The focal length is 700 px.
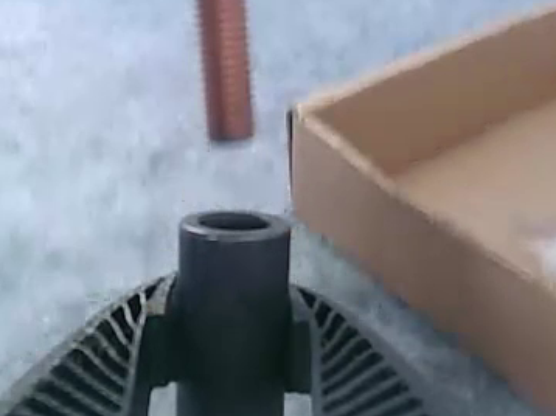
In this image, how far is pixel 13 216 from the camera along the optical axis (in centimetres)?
24.9

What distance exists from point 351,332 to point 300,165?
0.11 metres

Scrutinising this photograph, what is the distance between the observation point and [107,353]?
0.11 meters

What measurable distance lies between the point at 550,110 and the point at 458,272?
14.8 centimetres

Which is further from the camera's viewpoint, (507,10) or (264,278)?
(507,10)

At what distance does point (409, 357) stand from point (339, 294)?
29mm

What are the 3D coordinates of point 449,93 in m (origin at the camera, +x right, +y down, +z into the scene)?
(0.064, -0.043, 0.261)

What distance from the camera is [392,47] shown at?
0.38 meters

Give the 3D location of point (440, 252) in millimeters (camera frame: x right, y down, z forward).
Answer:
(42, 11, 182)

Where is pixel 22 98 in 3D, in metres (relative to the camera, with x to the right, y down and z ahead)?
(-0.122, -0.052, 0.332)

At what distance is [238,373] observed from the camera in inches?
4.59

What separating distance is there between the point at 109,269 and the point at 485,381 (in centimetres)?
11.6

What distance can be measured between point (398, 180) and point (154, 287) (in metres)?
0.15

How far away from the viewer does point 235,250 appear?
0.11 m

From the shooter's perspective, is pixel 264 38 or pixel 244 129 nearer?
pixel 244 129

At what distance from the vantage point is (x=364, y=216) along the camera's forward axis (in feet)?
0.67

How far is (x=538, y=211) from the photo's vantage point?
0.24 metres

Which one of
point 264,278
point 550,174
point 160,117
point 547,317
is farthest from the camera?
point 160,117

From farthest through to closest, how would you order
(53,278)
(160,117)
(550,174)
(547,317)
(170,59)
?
(170,59) → (160,117) → (550,174) → (53,278) → (547,317)

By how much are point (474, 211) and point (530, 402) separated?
8.0cm

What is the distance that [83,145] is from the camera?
29.3cm

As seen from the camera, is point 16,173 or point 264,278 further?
point 16,173

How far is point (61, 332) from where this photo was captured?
0.20 metres
